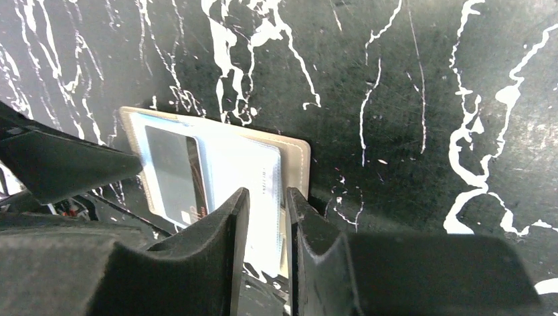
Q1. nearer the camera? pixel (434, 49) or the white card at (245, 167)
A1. Pixel (434, 49)

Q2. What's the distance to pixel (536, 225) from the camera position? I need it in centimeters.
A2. Roughly 12.3 cm

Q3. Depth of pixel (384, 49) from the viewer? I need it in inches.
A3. Roughly 5.0 in

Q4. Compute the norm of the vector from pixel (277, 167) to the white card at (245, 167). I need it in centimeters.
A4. Roughly 2.2 cm

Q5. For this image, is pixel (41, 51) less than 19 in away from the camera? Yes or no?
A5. Yes

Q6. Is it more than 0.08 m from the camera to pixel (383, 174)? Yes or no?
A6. Yes

